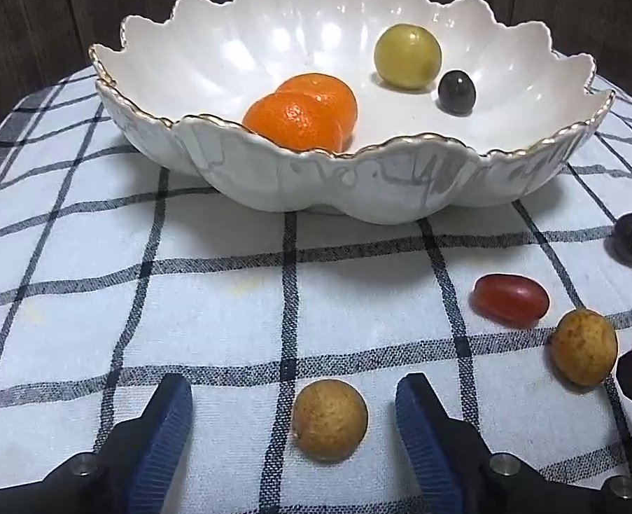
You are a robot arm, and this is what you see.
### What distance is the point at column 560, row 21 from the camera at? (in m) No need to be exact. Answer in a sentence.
Measured from the camera, the point at column 560, row 21 is 0.46 m away.

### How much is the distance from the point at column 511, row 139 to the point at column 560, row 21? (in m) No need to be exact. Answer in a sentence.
The estimated distance from the point at column 560, row 21 to the point at column 511, row 139 is 0.41 m.

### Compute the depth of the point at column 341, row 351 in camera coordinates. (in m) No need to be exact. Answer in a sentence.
In camera coordinates, the point at column 341, row 351 has a depth of 0.14 m.

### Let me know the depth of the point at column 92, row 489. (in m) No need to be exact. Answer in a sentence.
The distance between the camera and the point at column 92, row 489 comes out to 0.06 m.

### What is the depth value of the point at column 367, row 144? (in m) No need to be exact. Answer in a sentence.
From where the picture was taken, the point at column 367, row 144 is about 0.23 m away.

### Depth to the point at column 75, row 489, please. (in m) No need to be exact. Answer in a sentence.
From where the picture was taken, the point at column 75, row 489 is about 0.06 m away.

